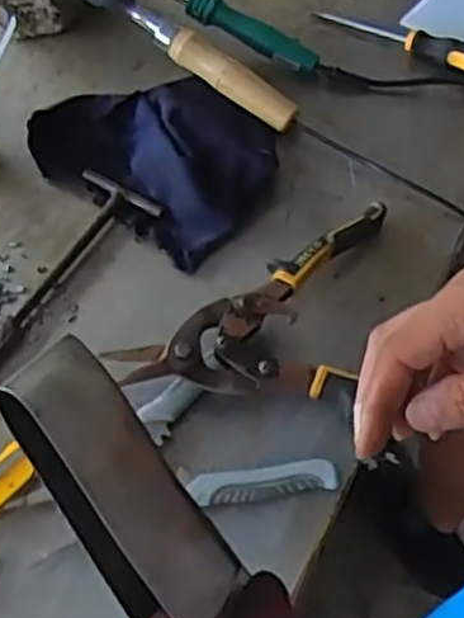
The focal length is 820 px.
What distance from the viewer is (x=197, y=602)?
0.946ft

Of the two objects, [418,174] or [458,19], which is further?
[458,19]

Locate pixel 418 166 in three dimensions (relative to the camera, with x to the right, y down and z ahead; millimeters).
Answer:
(151, -115, 650)

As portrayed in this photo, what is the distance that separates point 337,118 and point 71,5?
263mm

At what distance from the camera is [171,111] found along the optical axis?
660 millimetres

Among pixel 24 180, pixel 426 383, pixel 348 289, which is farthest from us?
pixel 24 180

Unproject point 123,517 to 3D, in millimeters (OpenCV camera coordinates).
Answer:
(-36, 68, 279)

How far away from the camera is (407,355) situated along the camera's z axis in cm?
36.3

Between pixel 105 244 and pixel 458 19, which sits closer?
pixel 105 244

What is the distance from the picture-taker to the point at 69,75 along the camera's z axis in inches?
28.83

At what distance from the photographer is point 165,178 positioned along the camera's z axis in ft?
2.082

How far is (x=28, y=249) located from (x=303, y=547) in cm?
30.5

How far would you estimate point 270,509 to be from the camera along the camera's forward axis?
532 millimetres

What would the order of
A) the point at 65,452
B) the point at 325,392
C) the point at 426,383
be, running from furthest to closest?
the point at 325,392, the point at 426,383, the point at 65,452

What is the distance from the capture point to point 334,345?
1.935 feet

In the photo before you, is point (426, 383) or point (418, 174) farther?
point (418, 174)

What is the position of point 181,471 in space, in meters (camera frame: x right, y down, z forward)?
(-0.032, 0.103, 0.539)

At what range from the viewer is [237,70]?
0.661m

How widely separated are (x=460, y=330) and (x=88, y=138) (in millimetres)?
411

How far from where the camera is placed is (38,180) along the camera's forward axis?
67.2cm

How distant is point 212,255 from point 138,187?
86mm

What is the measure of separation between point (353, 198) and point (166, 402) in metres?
0.225

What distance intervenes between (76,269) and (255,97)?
20.4cm
